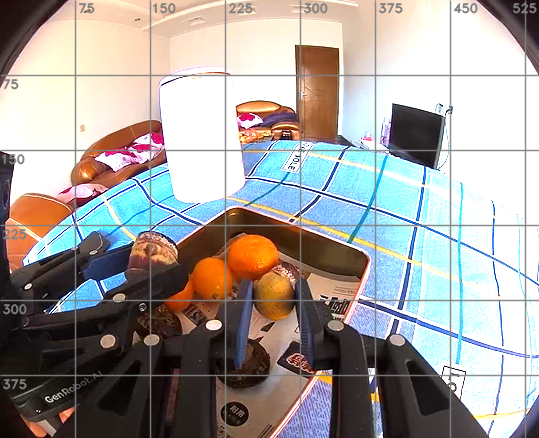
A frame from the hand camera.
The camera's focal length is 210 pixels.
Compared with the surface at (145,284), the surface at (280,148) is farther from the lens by 30.8 centimeters.
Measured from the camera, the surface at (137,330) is 12.0 centimeters away.
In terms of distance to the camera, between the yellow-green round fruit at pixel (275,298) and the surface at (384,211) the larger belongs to the surface at (384,211).
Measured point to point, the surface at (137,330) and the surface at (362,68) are 365.8 centimeters apart.
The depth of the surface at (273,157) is 39.4 centimeters.
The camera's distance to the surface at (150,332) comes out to 11.8 centimeters.
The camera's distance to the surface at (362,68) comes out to 222.3 centimeters.
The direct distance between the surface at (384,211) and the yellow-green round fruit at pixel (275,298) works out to 23.5 centimeters.
